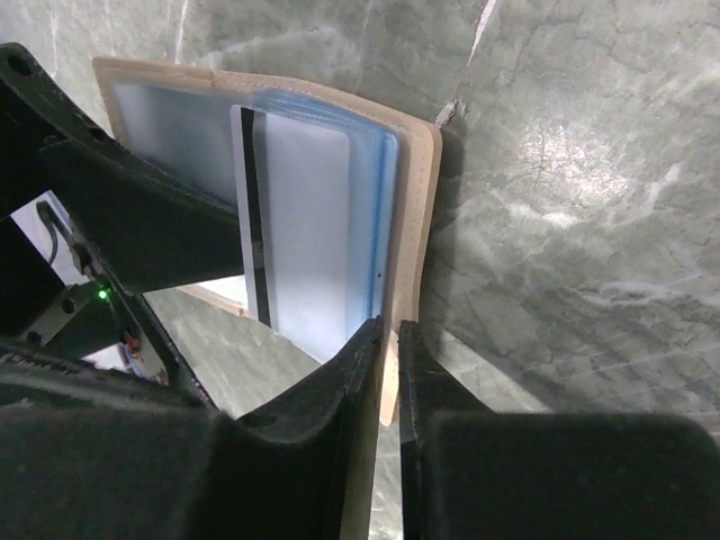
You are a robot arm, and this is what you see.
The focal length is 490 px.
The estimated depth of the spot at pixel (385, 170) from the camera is 14 cm.
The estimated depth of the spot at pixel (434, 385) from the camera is 9 cm.
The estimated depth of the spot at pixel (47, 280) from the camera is 20 cm.
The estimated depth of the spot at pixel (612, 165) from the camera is 10 cm.
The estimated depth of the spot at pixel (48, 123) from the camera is 18 cm.
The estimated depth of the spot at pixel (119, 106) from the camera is 21 cm.
